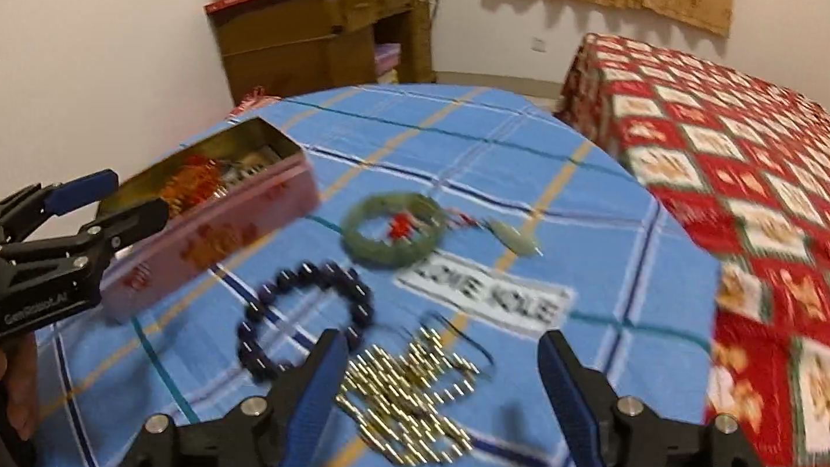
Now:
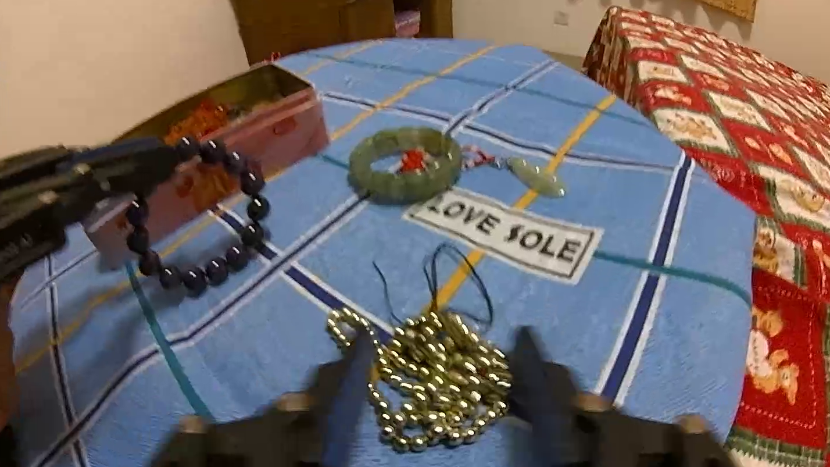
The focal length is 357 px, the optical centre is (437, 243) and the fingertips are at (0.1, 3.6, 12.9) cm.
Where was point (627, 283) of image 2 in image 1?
[597, 340]
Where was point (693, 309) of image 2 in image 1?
[656, 361]
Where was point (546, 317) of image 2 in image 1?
[527, 373]
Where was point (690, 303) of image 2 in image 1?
[654, 355]
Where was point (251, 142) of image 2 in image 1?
[247, 206]
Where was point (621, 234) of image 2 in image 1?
[593, 294]
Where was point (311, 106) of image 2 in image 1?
[302, 171]
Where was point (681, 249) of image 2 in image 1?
[647, 305]
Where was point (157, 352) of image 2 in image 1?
[178, 411]
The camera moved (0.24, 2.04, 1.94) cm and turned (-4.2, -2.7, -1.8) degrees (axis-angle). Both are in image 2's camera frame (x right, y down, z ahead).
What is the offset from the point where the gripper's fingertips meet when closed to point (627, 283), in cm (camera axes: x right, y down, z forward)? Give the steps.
In image 1: (597, 340)
Lens distortion: too large to triangulate
Estimated depth ~ 13.1 cm
Right of the camera ~ 7.8 cm
Down from the camera ~ 1.6 cm
Offset = (right, down, depth) - fingertips = (7.8, 1.6, 13.1) - (0.1, 3.6, 12.9) = (7.7, -2.0, 0.2) cm
Between the fingers? no
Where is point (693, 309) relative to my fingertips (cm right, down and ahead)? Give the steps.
In image 1: (656, 361)
Lens distortion: too large to triangulate
Estimated depth ~ 11.2 cm
Right of the camera ~ 10.0 cm
Down from the camera ~ 2.6 cm
Offset = (right, down, depth) - fingertips = (10.0, 2.6, 11.2) - (0.1, 3.6, 12.9) = (9.9, -1.0, -1.7) cm
Between the fingers? no
